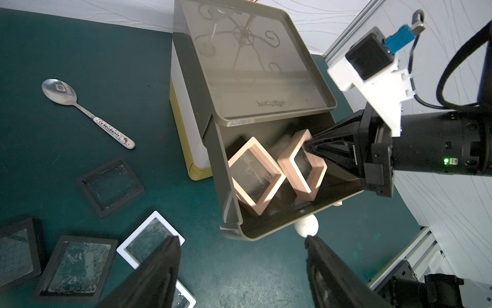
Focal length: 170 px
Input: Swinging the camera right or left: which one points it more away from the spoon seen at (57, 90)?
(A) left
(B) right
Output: (B)
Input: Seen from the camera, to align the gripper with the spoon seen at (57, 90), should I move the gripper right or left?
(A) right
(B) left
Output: (B)
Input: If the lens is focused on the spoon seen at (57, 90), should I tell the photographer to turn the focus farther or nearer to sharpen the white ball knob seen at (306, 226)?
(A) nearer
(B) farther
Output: (A)
